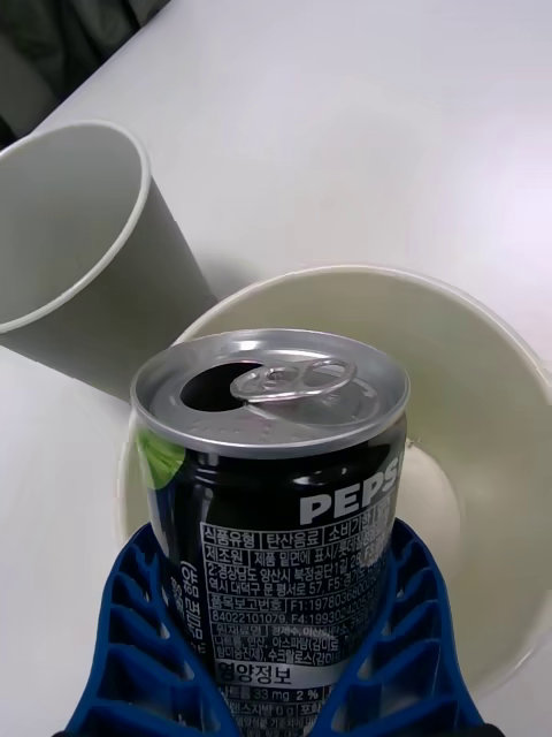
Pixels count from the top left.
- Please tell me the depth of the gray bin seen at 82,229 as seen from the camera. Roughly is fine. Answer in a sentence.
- The camera sees the gray bin seen at 82,229 at a depth of 43 centimetres.
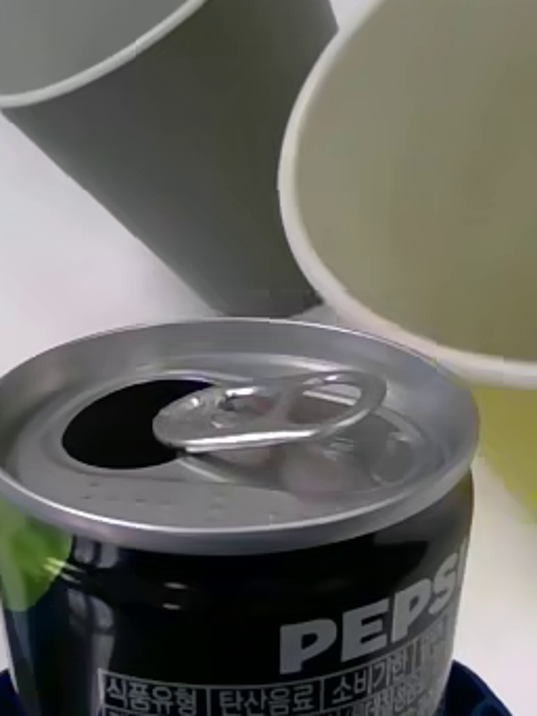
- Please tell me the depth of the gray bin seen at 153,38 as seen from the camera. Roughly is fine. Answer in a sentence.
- The camera sees the gray bin seen at 153,38 at a depth of 35 centimetres.
